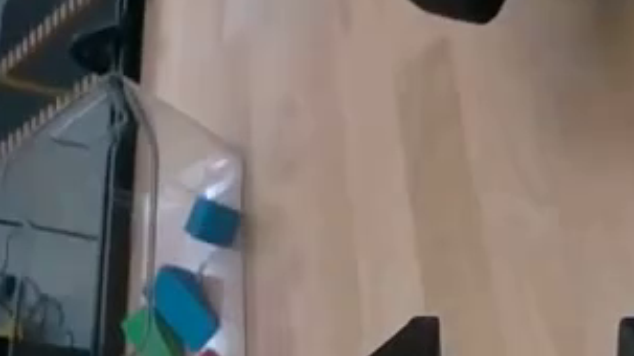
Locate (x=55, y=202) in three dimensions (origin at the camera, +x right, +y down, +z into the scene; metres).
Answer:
(-0.219, 0.023, 0.644)

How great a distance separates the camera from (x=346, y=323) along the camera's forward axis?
42.7 cm

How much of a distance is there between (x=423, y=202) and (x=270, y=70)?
0.709 feet

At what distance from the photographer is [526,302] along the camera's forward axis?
1.114ft

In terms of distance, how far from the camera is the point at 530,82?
1.270ft

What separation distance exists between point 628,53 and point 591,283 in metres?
0.13

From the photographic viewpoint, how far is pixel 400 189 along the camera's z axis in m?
0.43

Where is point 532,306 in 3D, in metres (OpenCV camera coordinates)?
(0.111, 0.066, 0.335)

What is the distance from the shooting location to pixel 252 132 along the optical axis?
1.868 feet

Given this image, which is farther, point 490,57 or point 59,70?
point 59,70

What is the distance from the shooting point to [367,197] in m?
0.45

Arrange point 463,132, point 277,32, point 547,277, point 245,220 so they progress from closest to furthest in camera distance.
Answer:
point 547,277 < point 463,132 < point 245,220 < point 277,32

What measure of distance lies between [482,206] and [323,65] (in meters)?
0.20

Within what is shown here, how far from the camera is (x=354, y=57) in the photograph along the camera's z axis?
50.8 cm

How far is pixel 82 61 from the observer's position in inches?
30.59

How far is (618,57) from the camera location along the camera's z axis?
351 millimetres

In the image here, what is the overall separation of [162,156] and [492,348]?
0.28 meters

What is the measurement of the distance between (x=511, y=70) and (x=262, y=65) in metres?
0.25

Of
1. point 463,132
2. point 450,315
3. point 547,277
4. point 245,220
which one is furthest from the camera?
point 245,220

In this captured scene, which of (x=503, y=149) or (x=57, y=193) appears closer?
(x=503, y=149)

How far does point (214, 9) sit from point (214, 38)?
0.03 metres

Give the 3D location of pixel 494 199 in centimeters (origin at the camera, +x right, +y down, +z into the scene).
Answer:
(10.1, 1.2, 37.7)
